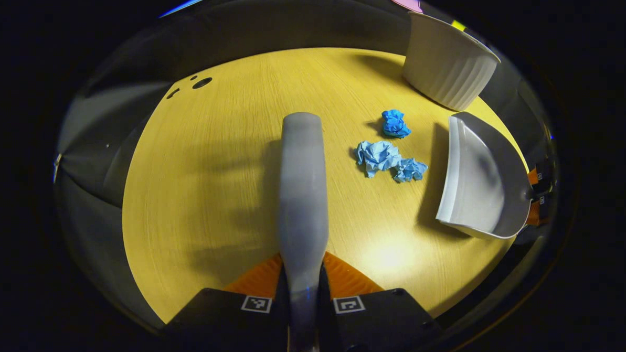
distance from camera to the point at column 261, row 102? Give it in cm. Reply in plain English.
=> The estimated depth of the point at column 261, row 102 from the camera is 24.1 centimetres.
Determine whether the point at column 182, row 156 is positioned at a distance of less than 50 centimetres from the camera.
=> yes
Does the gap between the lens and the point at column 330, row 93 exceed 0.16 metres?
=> yes
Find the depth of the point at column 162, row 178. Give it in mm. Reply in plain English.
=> The point at column 162, row 178 has a depth from the camera of 182 millimetres.
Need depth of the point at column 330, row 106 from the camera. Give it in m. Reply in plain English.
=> The camera is separated from the point at column 330, row 106 by 0.237 metres.
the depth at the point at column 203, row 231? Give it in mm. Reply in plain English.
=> The camera sees the point at column 203, row 231 at a depth of 158 millimetres.
